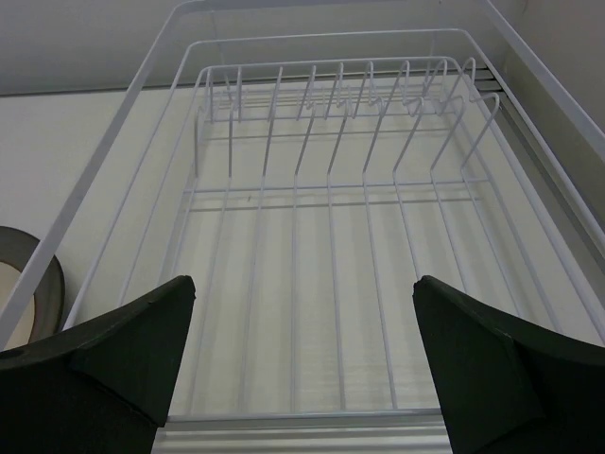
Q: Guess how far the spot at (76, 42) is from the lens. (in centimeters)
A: 51.3 centimeters.
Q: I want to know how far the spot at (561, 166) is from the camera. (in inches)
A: That's 16.1 inches.
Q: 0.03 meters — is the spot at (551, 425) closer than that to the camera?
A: nope
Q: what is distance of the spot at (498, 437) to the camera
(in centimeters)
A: I'd say 8.5 centimeters.
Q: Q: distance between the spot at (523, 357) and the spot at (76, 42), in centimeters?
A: That's roughly 64.2 centimeters.
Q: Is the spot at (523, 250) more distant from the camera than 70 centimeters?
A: nope
